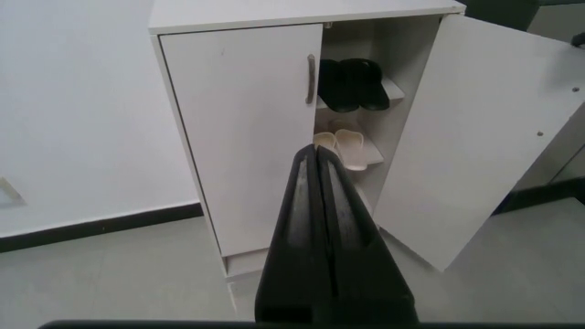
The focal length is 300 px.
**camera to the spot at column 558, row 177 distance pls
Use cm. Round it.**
121cm

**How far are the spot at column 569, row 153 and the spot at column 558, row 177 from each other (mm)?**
163mm

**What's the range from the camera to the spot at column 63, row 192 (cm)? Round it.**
99cm

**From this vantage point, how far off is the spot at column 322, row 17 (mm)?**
500mm

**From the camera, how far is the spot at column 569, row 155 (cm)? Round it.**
111cm

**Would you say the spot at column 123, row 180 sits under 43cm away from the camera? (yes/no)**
no

